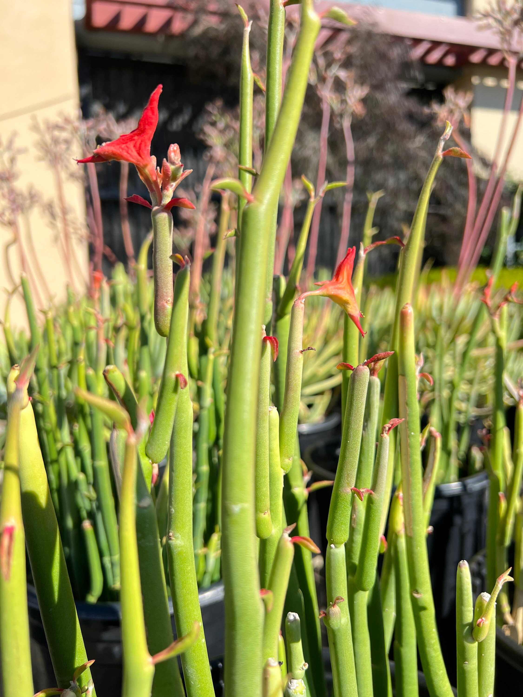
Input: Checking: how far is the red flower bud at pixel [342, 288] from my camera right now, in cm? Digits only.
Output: 26.1
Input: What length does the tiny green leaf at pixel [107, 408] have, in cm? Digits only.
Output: 1.7
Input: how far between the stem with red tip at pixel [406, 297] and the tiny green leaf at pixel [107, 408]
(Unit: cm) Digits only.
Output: 13.5
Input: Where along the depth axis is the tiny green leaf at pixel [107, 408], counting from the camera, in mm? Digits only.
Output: 205
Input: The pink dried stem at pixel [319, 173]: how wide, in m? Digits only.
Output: 0.007
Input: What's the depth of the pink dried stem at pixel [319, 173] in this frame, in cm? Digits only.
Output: 75.7
